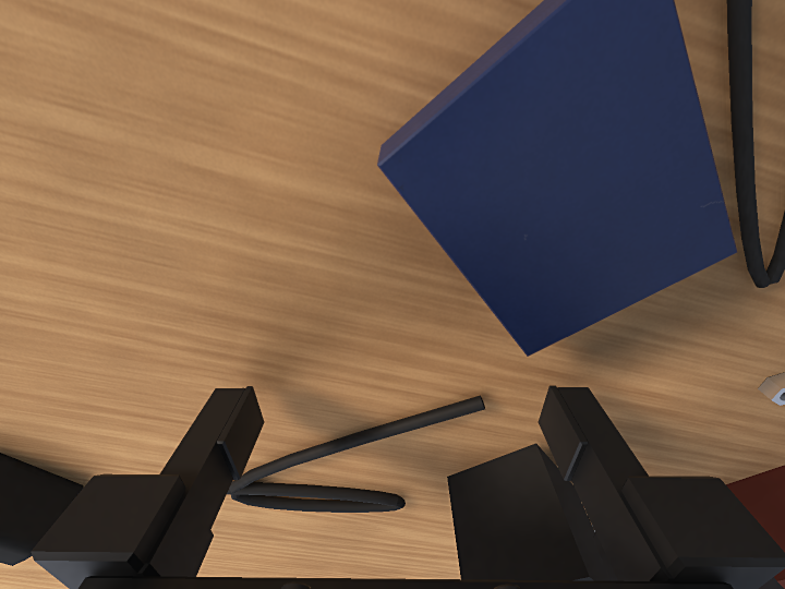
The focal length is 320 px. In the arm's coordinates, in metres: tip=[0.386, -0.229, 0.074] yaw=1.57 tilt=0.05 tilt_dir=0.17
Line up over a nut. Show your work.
Nut: at (774, 388)
Going straight down, the gripper lands at: (399, 383)
Offset right in the picture ≈ 0.124 m
Offset up in the picture ≈ 0.001 m
Picture right, in the arm's axes = (cos(yaw), sin(yaw)) = (cos(1.57), sin(1.57)) = (0.001, 1.000)
Picture up, in the arm's axes = (-sin(yaw), cos(yaw)) = (-1.000, 0.001)
Move = offset right * picture right + offset up * picture up = 0.124 * (0.001, 1.000) + 0.001 * (-1.000, 0.001) = (-0.001, 0.124) m
Target = tip + move = (0.386, -0.229) + (-0.001, 0.124) = (0.385, -0.105) m
Distance to move = sqrt((-0.001)^2 + 0.124^2) = 0.124 m
Lined up before moving (within 0.02 m)? 0.124 >= 0.02, so no
